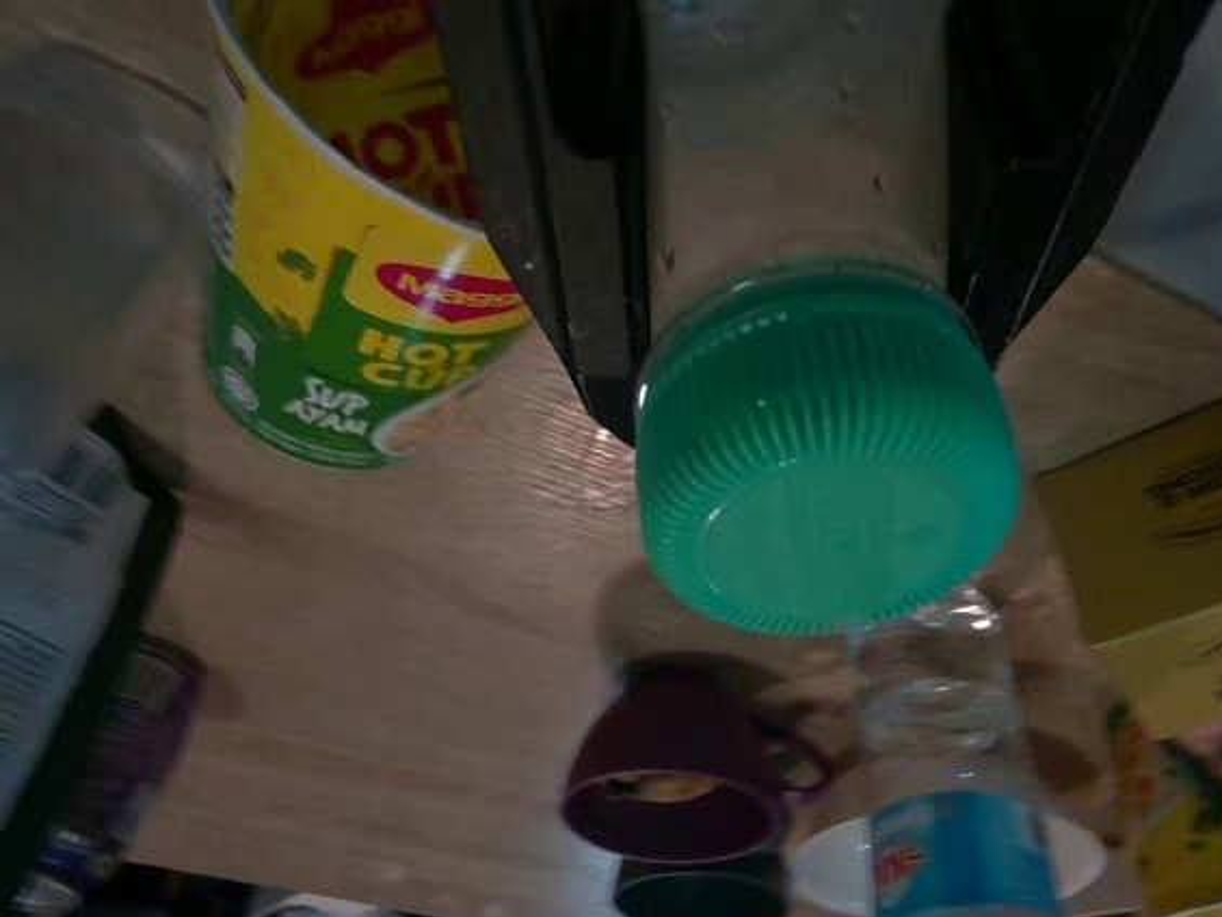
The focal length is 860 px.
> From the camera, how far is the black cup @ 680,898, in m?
0.478 metres
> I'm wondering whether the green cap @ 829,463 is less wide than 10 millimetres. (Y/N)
N
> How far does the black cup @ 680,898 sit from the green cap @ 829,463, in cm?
46.6 centimetres
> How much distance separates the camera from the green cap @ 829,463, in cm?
6.2 centimetres
